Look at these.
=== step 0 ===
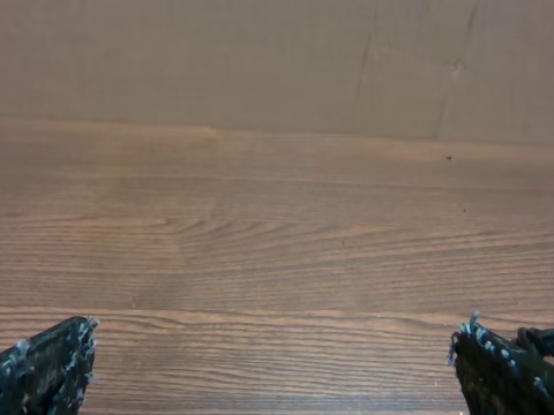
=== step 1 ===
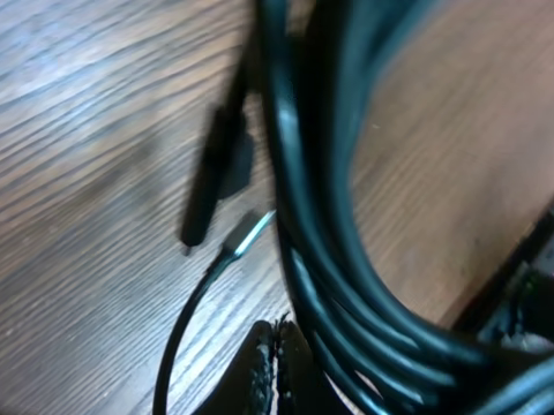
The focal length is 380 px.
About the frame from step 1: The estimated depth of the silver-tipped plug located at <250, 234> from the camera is 251 mm.
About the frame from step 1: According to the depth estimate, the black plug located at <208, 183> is 232 mm from the camera.
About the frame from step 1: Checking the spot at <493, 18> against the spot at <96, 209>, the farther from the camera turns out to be the spot at <493, 18>.
